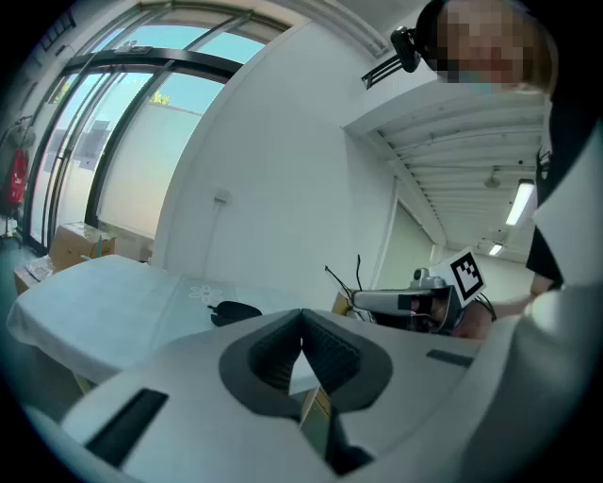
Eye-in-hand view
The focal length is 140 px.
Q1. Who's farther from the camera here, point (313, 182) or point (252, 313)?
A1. Point (313, 182).

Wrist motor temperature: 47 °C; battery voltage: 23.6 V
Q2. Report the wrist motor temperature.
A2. 47 °C

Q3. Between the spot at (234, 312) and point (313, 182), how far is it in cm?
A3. Roughly 110.9 cm.

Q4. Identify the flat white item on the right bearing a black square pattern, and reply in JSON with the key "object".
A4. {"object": "fiducial marker"}

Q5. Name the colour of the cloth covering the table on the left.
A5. White

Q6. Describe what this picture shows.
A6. A fisheye view from a gripper shows its dark jaws in front of a cloth-covered table in a white room, with large glass doors on the left and a person holding another device on the right.

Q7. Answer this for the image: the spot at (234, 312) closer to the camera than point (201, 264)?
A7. Yes.

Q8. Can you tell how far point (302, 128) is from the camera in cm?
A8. Roughly 106.4 cm.

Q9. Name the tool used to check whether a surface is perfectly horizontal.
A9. A spirit level

